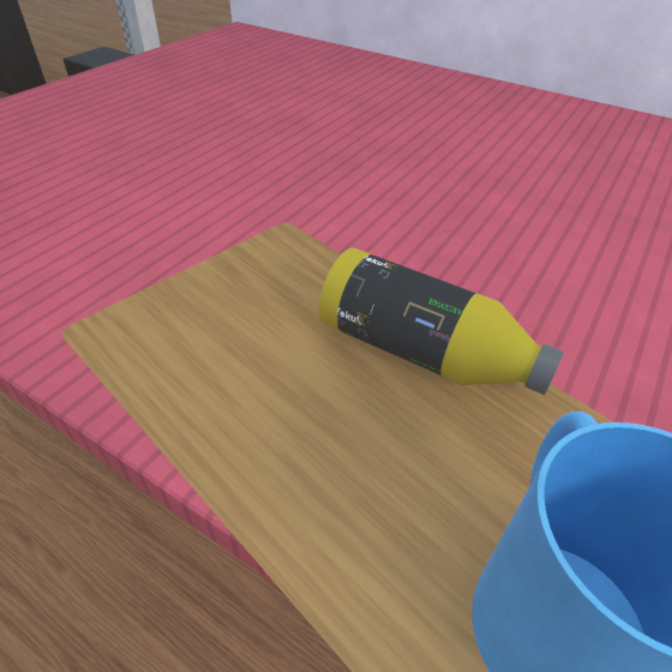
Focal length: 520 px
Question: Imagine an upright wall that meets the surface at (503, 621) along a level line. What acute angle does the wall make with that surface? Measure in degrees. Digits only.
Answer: 0

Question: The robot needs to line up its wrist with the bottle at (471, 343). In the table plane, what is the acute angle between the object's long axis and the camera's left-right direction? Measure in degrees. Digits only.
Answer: 31

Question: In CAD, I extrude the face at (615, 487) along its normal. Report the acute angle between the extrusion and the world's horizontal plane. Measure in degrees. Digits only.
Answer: 0

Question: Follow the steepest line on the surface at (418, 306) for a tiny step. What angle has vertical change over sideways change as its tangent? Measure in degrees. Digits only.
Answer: 33

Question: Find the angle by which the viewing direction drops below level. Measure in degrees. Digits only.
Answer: 45

